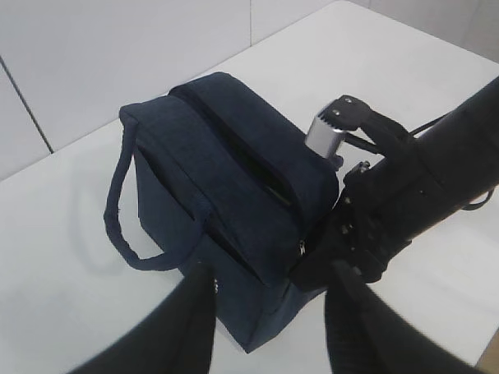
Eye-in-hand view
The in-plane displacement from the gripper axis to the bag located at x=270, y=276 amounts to 1 millimeter to the right and 96 millimeters down.
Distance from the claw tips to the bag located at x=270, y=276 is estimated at 183 millimeters.
